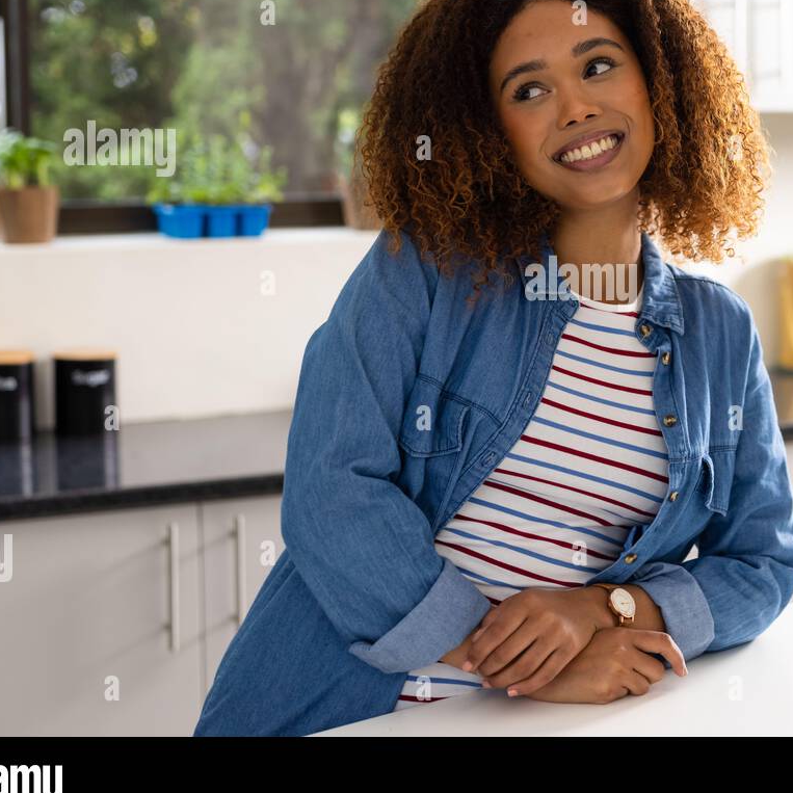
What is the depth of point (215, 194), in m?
2.654
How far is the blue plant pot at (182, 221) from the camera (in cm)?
258.2
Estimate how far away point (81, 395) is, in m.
2.381
